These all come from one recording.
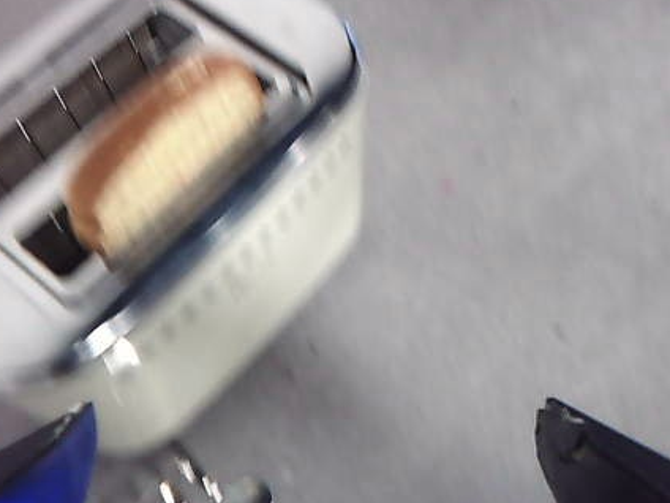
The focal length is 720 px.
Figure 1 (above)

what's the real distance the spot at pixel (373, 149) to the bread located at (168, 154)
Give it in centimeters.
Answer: 27.2 centimeters
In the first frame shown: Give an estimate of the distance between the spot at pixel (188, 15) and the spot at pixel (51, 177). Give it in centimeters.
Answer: 11.4 centimeters
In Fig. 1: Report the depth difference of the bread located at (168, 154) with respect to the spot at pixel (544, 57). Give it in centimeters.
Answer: -28.2 centimeters
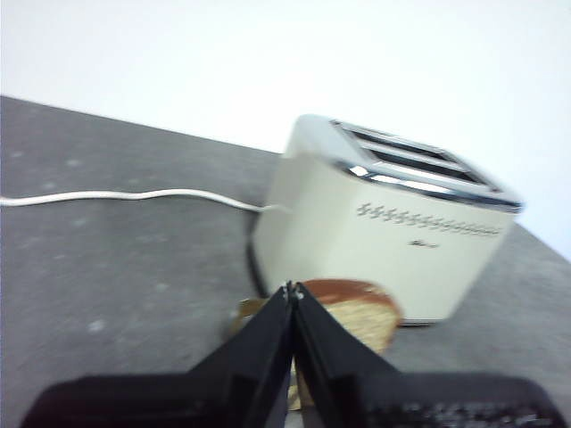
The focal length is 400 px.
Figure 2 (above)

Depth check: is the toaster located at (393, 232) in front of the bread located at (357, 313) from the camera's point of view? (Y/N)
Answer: N
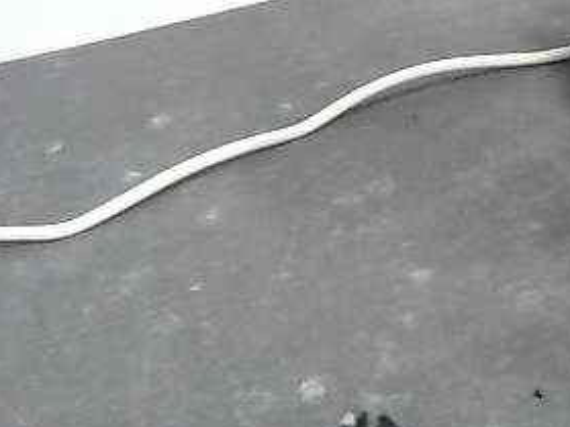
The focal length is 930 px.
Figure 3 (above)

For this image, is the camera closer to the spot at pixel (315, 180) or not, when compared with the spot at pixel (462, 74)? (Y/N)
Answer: Y
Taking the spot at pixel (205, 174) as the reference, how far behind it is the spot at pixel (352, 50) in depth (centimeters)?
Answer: 11.2 centimeters
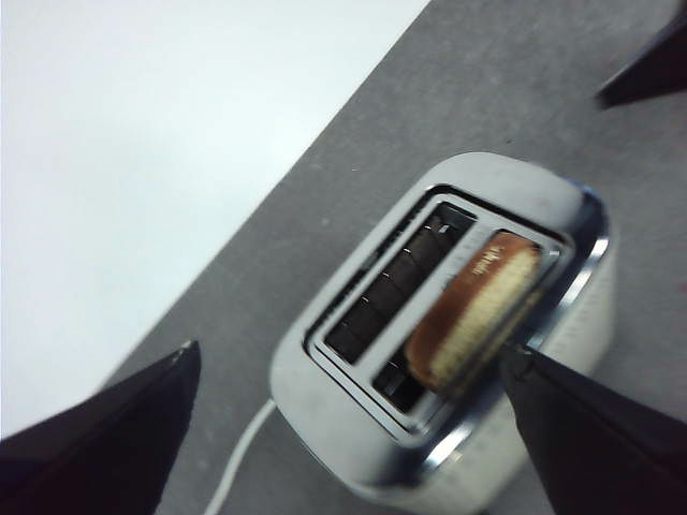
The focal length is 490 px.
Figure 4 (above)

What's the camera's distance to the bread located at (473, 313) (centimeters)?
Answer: 27.7 centimeters
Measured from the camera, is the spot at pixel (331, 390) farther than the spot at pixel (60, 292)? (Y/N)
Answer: N
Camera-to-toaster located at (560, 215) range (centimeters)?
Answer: 32.6 centimeters
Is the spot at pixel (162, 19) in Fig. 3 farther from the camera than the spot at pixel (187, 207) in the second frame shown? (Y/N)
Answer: Y
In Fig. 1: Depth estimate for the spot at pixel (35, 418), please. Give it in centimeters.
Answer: 46.9 centimeters
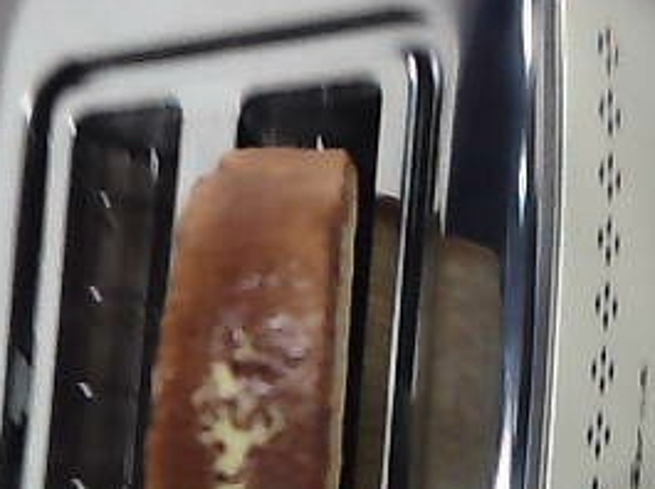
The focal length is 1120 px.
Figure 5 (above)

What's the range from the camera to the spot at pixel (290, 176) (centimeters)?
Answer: 11.3 centimeters
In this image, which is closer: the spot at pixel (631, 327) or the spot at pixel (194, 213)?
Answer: the spot at pixel (194, 213)
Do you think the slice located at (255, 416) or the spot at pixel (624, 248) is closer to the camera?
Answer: the slice located at (255, 416)
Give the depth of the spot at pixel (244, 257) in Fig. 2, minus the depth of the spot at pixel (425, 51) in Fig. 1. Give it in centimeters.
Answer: -10.7 centimeters
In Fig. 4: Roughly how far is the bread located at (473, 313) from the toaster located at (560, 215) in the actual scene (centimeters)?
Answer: 10.3 centimeters
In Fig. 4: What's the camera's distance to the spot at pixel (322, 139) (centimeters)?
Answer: 75.1 centimeters
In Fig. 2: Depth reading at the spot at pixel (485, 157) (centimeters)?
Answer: 91.6 centimeters
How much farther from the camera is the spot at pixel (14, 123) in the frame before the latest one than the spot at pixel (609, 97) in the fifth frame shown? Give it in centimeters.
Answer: 27.3 centimeters
